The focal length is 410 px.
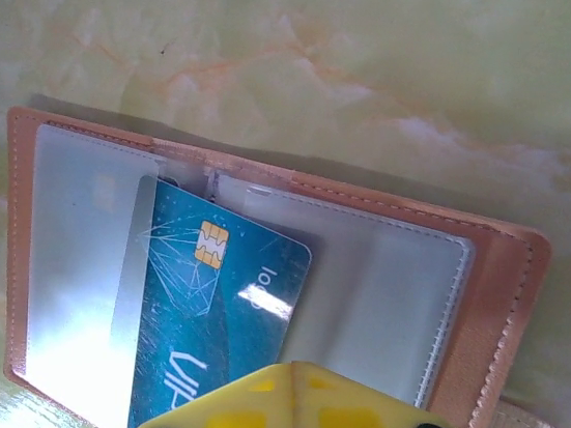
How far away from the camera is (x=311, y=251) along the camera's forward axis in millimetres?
103

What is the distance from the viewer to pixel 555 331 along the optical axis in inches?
3.47

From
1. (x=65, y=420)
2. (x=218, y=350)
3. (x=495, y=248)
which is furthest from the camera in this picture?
(x=65, y=420)

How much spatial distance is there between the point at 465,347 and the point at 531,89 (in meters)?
0.060

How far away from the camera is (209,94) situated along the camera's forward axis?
0.370ft

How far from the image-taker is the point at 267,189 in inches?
4.19

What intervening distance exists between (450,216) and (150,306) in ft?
0.286

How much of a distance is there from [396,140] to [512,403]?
0.223 feet

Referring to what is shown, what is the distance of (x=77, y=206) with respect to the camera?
130 mm

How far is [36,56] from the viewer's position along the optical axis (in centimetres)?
13.5

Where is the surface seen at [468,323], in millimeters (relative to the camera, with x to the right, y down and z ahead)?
(43, 26, 94)

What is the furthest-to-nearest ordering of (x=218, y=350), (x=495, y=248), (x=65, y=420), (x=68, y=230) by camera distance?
(x=65, y=420), (x=68, y=230), (x=218, y=350), (x=495, y=248)

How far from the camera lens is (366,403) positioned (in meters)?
0.070

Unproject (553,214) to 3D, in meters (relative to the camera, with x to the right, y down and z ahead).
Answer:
(0.057, 0.000, 0.086)

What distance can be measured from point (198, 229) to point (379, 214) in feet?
0.159

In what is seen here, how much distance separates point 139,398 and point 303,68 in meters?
0.111

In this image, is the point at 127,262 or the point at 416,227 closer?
the point at 416,227

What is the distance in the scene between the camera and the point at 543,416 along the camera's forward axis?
9.1 centimetres

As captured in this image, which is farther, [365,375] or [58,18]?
[58,18]

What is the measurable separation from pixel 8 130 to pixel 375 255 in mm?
135

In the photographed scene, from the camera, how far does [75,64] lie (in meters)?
0.129

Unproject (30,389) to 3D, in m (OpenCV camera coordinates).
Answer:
(-0.100, 0.069, 0.155)

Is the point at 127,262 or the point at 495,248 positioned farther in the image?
the point at 127,262
